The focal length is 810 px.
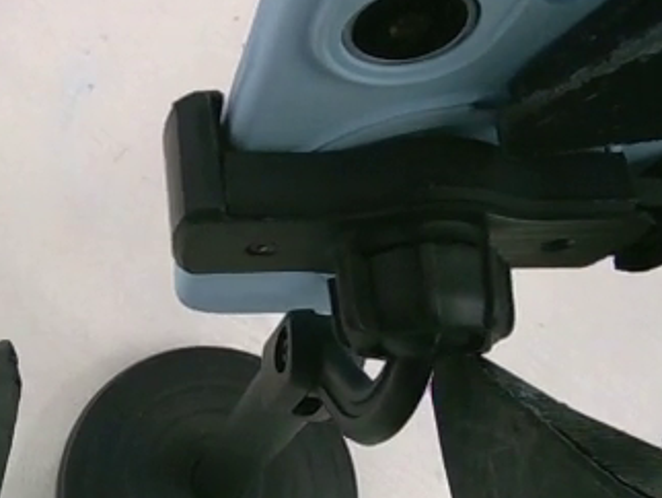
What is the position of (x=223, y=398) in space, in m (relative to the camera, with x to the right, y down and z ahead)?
(-0.042, 0.058, 0.309)

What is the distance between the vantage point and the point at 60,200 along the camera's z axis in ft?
1.10

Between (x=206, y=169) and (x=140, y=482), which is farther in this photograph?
(x=140, y=482)

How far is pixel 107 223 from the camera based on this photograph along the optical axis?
0.34 metres

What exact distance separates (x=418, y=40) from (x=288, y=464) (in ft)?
0.76

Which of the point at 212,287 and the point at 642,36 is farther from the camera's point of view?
the point at 212,287

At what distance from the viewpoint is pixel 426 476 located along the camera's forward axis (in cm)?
33.1

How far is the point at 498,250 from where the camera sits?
13.9 cm

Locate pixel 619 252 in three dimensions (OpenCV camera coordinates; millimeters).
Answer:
(53, 1, 156)

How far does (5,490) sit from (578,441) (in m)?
0.24

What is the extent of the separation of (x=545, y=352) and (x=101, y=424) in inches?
7.74

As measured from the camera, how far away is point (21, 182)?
332 mm

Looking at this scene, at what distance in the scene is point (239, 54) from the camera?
0.39 metres

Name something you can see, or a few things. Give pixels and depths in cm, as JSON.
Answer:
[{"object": "stand", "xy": [208, 494], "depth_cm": 28.9}]

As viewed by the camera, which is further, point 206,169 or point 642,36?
point 206,169

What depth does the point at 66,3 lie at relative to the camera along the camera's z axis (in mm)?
374

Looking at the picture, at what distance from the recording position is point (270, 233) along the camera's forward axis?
127 mm

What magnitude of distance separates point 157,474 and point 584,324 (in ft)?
0.67
